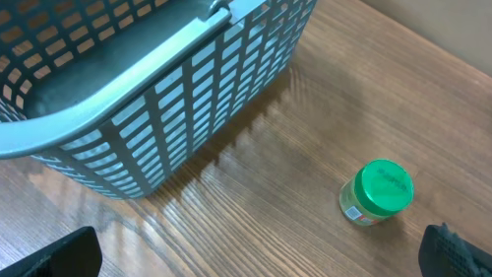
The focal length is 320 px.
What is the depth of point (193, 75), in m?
0.258
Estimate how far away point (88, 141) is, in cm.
20.9
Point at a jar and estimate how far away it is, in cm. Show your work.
Pixel: (377, 193)
Opposite edges: (344, 214), (407, 172)
Size in the image = sqrt((407 - 344)^2 + (214 - 172)^2) = 76 px
Real size ≈ 9.7 cm
Distance = focal length * real size / size in the image = 320 * 9.7 / 76 = 40.8 cm
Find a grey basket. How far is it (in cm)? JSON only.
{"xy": [115, 47], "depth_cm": 50.6}
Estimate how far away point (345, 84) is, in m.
0.559
